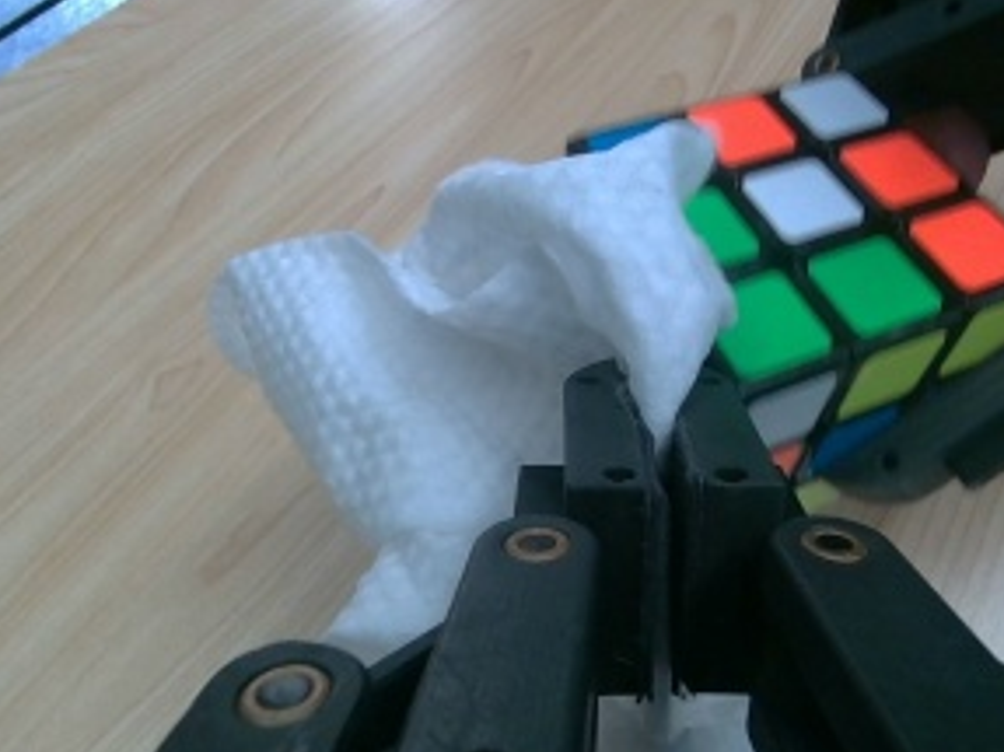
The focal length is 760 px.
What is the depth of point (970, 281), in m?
0.105
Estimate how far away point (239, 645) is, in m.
0.195
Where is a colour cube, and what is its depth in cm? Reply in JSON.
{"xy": [886, 274], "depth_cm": 10.6}
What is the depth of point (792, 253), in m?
0.108
